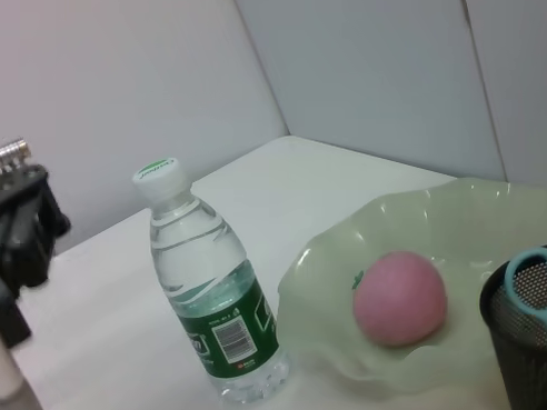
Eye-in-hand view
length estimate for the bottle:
181 mm
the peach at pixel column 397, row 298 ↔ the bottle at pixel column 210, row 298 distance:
122 mm
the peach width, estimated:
64 mm
